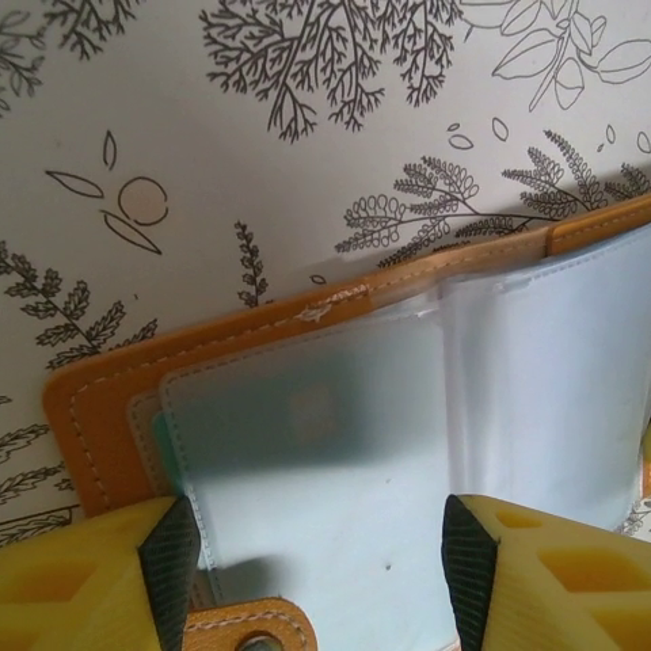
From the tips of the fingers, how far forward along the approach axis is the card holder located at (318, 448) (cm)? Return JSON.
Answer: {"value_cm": 1.0}
